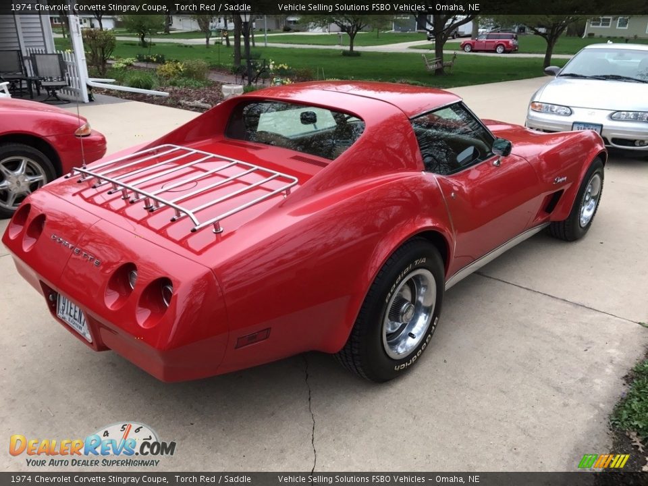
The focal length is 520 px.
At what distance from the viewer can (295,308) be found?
2.17 meters

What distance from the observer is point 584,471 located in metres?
2.27

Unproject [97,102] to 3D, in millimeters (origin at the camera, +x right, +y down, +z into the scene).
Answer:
(-4931, -3064, 11406)

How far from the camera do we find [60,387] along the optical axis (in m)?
2.72

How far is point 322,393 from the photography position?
2.70 metres

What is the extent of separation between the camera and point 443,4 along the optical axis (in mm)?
17312

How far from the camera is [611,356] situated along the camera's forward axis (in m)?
3.02

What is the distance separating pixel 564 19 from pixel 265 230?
21480 millimetres

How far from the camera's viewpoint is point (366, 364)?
99.7 inches

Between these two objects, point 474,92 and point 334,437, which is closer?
point 334,437

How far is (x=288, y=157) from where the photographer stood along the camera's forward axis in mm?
2916

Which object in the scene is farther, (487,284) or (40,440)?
(487,284)

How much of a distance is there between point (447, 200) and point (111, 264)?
1714mm

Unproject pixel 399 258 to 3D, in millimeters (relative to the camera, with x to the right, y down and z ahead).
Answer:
(358, 72, 2494)

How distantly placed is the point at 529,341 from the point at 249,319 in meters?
1.91

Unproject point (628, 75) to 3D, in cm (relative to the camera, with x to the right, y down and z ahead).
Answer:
(429, -237, 740)

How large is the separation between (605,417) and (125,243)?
239 cm

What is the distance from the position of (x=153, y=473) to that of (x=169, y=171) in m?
1.48

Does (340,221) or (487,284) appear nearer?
(340,221)

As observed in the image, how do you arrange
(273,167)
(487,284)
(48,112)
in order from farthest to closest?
(48,112)
(487,284)
(273,167)

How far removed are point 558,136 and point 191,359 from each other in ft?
11.4

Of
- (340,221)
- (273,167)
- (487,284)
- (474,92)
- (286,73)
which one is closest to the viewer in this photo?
(340,221)

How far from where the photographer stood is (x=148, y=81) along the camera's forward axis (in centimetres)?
1304
